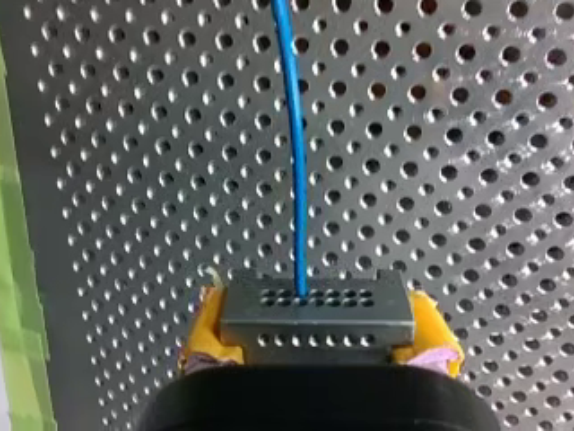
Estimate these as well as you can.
**Question:** What is the distance between the camera and the point at 544,162? I need it in cm.
**Answer:** 26.7 centimeters

**Question:** What depth does the camera see the point at 162,114 at? I need it in cm.
**Answer:** 31.3 centimeters

**Question:** Please determine whether the point at 465,139 is closer to the camera than the point at 230,225. Answer yes or no.
**Answer:** yes

**Question:** what depth is the point at 200,246 at
I need it in cm.
**Answer:** 34.0 centimeters

**Question:** Estimate depth: the point at 515,133. I need it in cm.
**Answer:** 26.5 centimeters

**Question:** Checking: how far is the point at 230,225 from the point at 544,162? I need it in cm.
**Answer:** 17.6 centimeters

**Question:** Is the point at 558,189 at less than 42 centimeters from the camera? Answer yes or no.
**Answer:** yes

**Question:** Between the point at 465,139 and the point at 558,189, how far is it? I need it in cm.
**Answer:** 5.4 centimeters

